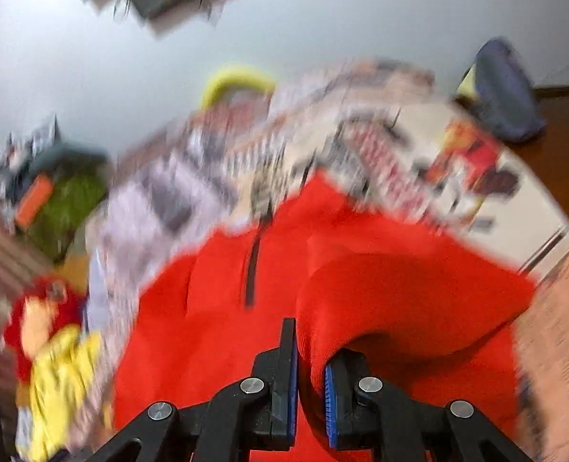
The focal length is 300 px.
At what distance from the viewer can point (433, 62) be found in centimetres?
104.3

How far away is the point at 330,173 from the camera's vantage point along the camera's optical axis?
1.293 ft

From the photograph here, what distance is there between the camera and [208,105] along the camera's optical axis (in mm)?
1265

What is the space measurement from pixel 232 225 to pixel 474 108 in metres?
1.152

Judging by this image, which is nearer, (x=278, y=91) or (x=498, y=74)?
(x=278, y=91)

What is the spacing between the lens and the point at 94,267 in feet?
1.831

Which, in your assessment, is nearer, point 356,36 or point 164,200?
point 164,200

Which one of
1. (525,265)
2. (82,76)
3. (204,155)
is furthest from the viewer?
(82,76)

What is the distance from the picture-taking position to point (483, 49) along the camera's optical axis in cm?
85.5

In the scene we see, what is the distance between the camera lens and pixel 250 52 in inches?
42.83

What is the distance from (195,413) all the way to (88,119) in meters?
1.713

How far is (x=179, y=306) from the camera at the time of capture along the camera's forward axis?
0.350 m

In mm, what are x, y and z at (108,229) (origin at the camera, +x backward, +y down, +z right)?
(-519, -11, -354)

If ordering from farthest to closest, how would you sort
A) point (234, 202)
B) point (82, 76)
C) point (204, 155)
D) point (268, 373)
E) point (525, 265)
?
point (82, 76)
point (204, 155)
point (234, 202)
point (525, 265)
point (268, 373)

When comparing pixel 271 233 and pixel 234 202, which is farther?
pixel 234 202

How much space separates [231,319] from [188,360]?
64 millimetres

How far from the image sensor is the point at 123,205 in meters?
0.539

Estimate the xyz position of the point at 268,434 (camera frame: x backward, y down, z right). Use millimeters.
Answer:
(-60, 50, -5)

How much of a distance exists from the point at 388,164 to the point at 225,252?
25.0 centimetres

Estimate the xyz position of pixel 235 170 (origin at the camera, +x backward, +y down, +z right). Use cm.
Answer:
(-52.6, -11.1, -9.0)

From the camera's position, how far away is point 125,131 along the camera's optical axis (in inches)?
52.74

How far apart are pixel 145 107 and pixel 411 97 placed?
1.266m

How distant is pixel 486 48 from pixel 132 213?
4.545 ft
